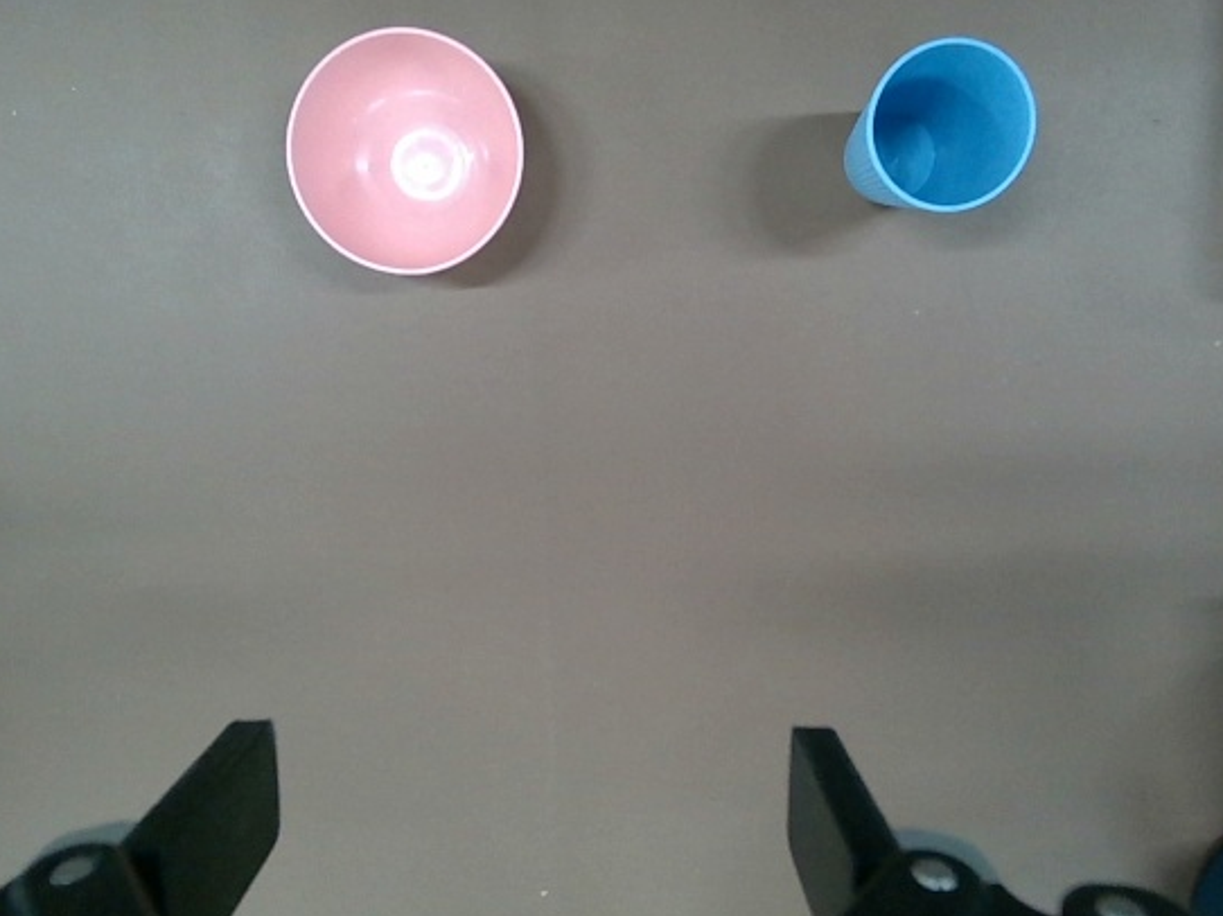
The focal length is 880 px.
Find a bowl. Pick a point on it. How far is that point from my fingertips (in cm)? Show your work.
Where the fingertips would meet: at (541, 745), depth ≈ 16.4 cm
Bowl: at (405, 136), depth ≈ 53.0 cm
Forward = object depth - fingertip depth = 53.0 - 16.4 = 36.6 cm
Right of the fingertips ≈ -10.7 cm
Down from the fingertips ≈ -23.7 cm
Distance = √(forward² + right² + down²) = √(36.6² + (-10.7)² + (-23.7)²) = 44.9 cm
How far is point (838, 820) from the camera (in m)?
0.118
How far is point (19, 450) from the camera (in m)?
0.583
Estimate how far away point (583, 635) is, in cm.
58.7
